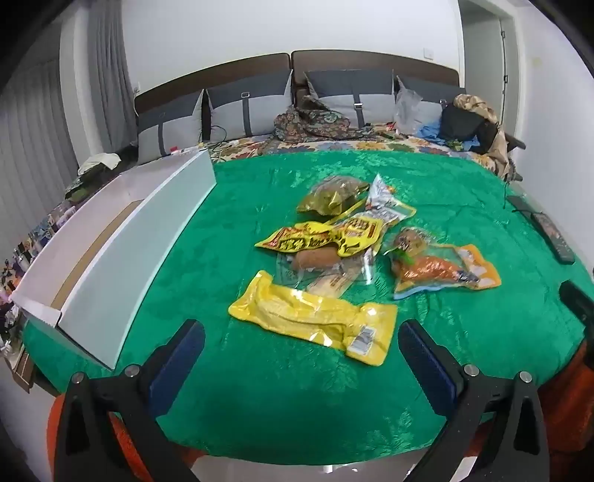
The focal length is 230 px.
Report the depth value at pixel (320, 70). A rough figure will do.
113 centimeters.
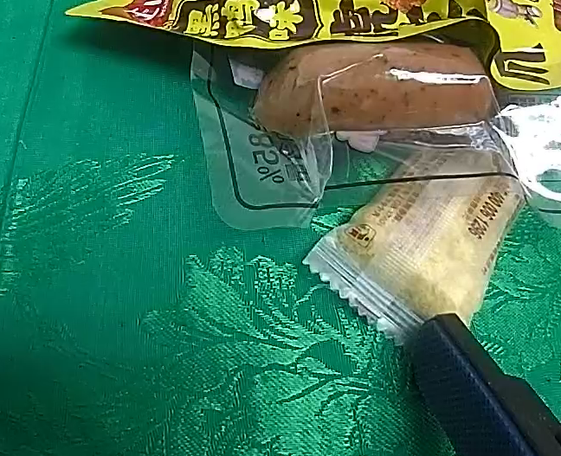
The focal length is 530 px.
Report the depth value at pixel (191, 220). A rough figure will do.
13 centimeters.
